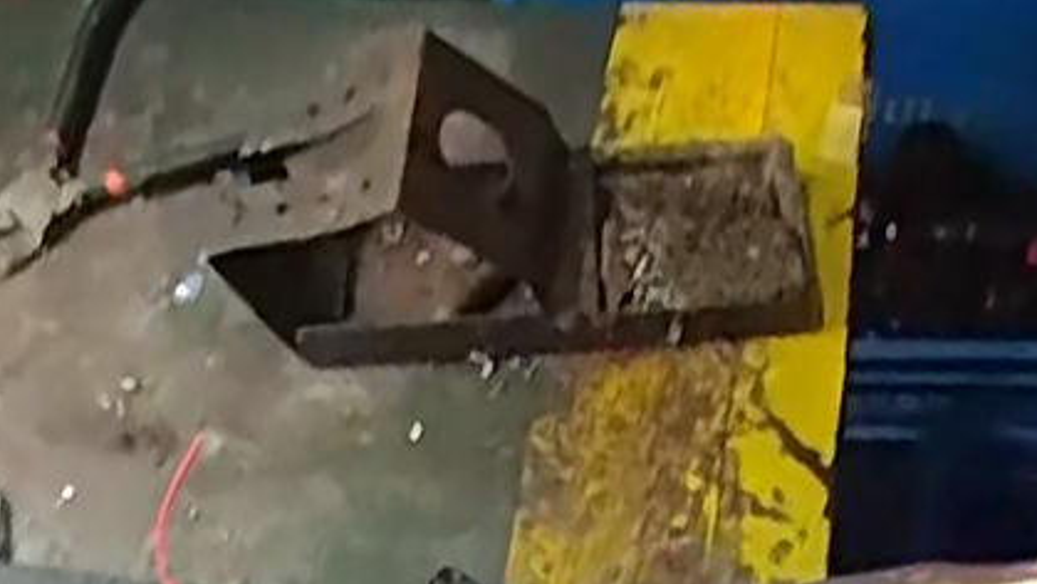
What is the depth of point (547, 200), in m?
0.46
